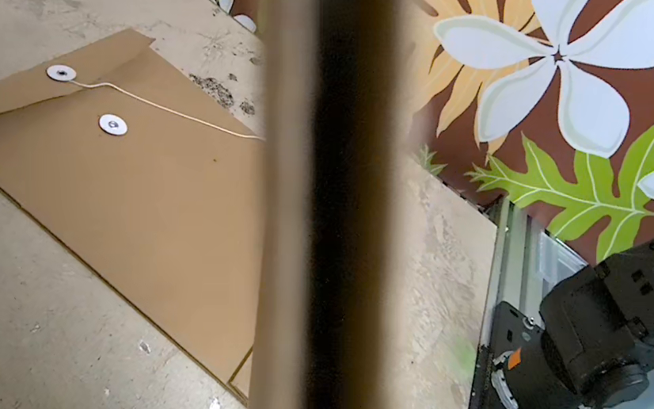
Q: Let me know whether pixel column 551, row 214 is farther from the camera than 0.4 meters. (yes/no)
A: Yes
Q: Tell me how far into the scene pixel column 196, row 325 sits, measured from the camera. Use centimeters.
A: 39.1
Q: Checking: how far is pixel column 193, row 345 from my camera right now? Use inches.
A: 14.9
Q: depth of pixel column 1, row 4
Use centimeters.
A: 49.6
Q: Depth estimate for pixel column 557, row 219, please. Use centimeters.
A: 74.9
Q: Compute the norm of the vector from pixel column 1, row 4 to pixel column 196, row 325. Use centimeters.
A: 35.9
